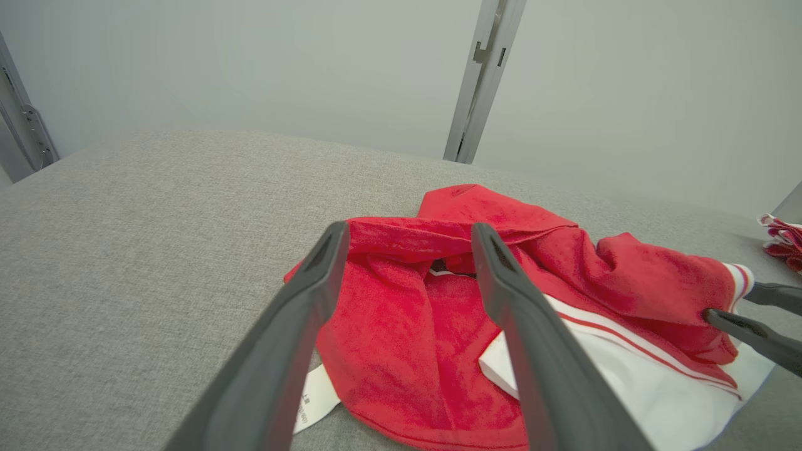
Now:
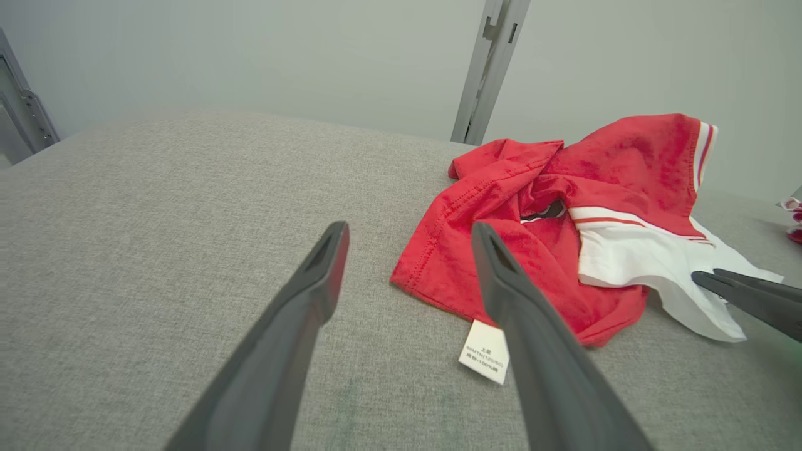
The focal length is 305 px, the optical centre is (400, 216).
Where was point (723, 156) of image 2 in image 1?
[706, 173]
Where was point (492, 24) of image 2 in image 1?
[482, 48]
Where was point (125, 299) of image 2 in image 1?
[132, 311]
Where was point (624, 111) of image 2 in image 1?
[609, 130]
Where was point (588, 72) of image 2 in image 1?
[573, 93]
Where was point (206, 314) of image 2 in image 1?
[208, 325]
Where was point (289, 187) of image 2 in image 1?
[287, 204]
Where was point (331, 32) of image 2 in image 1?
[328, 55]
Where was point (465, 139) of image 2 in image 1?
[457, 156]
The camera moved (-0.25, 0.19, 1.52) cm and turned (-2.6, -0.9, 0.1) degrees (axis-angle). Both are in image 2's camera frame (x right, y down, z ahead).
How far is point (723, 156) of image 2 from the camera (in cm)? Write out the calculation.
Same point in image 1: (706, 173)
Lens distortion: too large to triangulate
Estimated depth ≈ 72.3 cm
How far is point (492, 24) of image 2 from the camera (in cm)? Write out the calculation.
Same point in image 1: (482, 48)
Lens distortion: small
With the camera's turn undone = (482, 48) rotated by (2.6, 0.9, -0.1) degrees = (489, 29)
Shift in y = 29 − 24 = 5 px, too small to triangulate
Estimated depth ≈ 57.4 cm
